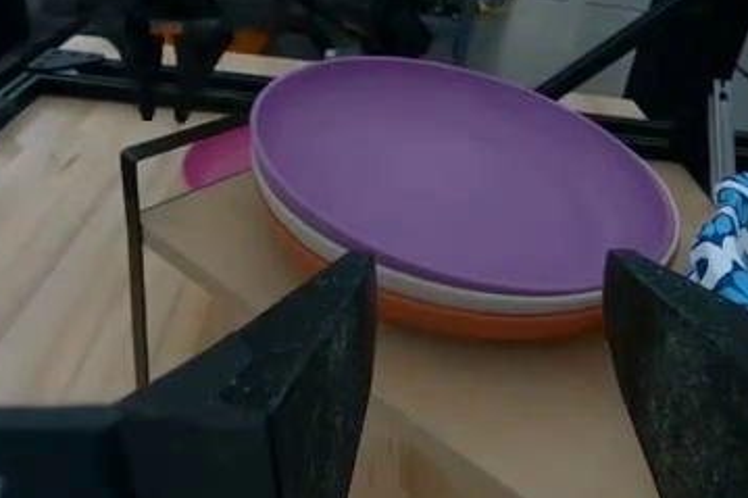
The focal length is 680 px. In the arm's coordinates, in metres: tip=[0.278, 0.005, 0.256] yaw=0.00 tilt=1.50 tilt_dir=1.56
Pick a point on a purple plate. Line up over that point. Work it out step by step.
Purple plate: at (459, 182)
Where the gripper would land: below the image
Gap right in the image: about 0.010 m
Gap up in the image: about 0.221 m
Image right, in the arm's axes = (cos(yaw), sin(yaw)) = (cos(0.00), sin(0.00)) = (1.000, 0.000)
Image up, in the arm's axes = (-sin(yaw), cos(yaw)) = (0.000, 1.000)
Move = gap right * image right + gap up * image up = 0.010 * (1.000, 0.000) + 0.221 * (0.000, 1.000) = (0.010, 0.221) m
New position = tip + move = (0.278, 0.005) + (0.010, 0.221) = (0.288, 0.226) m
Length of the move = sqrt(0.010^2 + 0.221^2) = 0.221 m
Lined up to begin with (within 0.02 m)? 0.221 >= 0.02, so no
